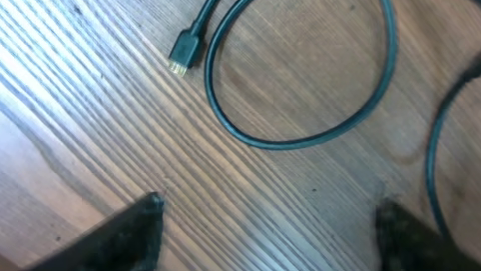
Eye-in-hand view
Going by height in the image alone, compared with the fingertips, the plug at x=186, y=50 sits higher.
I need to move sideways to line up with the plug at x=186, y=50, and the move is 54 millimeters to the left.
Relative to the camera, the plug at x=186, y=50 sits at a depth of 202 millimeters.
